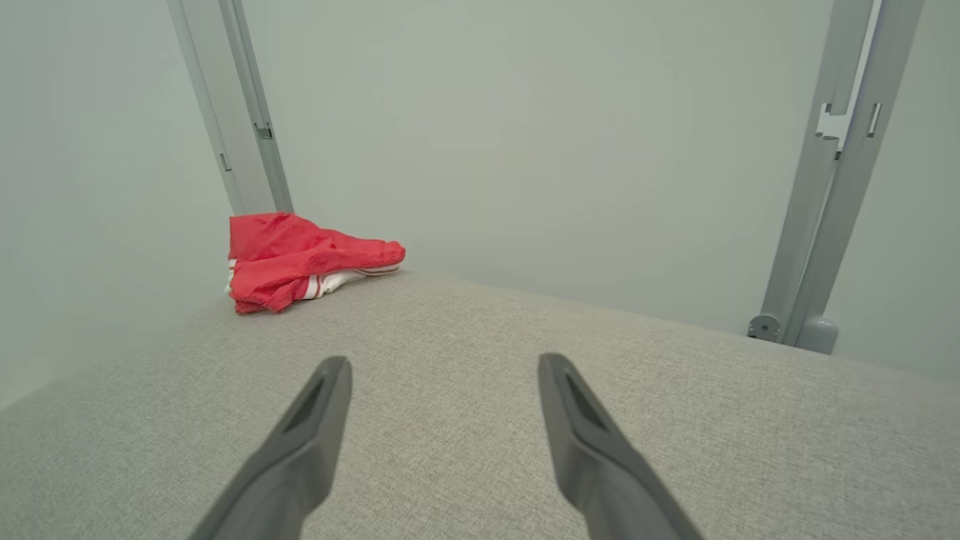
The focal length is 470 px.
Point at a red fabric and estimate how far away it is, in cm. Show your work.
Position in the image: (285, 250)
Opposite edges: (235, 264), (403, 255)
Size in the image = √((403 - 235)² + (264 - 255)²) = 168 px
Physical size ≈ 19.9 cm
Depth = focal length · physical size / size in the image = 470 · 19.9 / 168 = 55.7 cm
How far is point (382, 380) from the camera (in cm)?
36.3
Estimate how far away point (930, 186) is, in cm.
48.1
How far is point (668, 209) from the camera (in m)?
0.649
